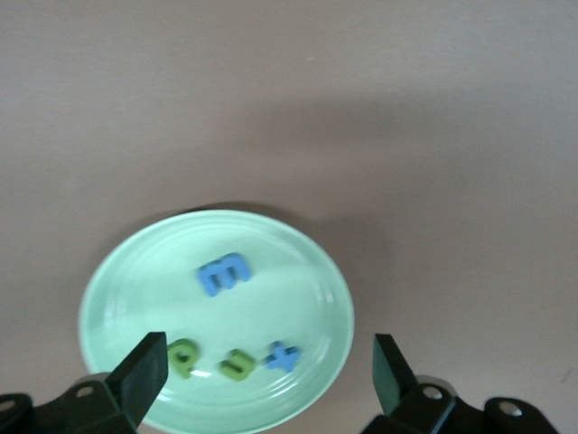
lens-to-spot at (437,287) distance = 309 millimeters.
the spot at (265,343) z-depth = 297 millimeters.
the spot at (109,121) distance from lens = 232 millimeters.
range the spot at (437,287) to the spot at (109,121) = 291 millimeters.
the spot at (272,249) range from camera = 271 millimeters.
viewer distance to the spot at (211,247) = 264 millimeters.
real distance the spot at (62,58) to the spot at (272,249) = 186 millimeters.
